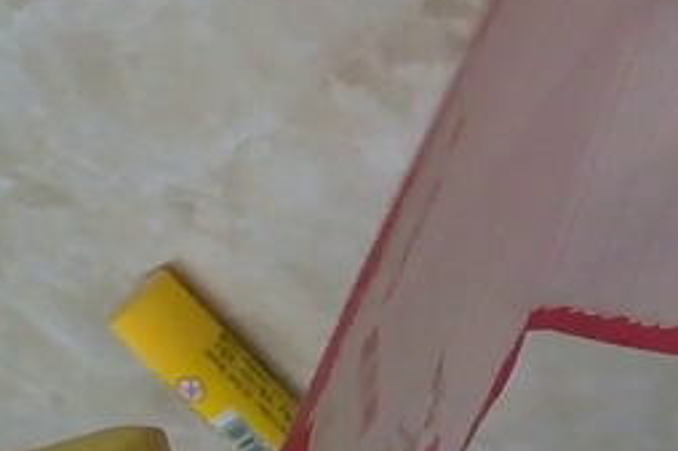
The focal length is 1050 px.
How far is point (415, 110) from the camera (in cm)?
26.5
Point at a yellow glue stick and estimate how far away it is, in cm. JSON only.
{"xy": [164, 324], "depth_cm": 33.6}
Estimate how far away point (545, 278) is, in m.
0.28
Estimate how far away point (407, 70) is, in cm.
25.9
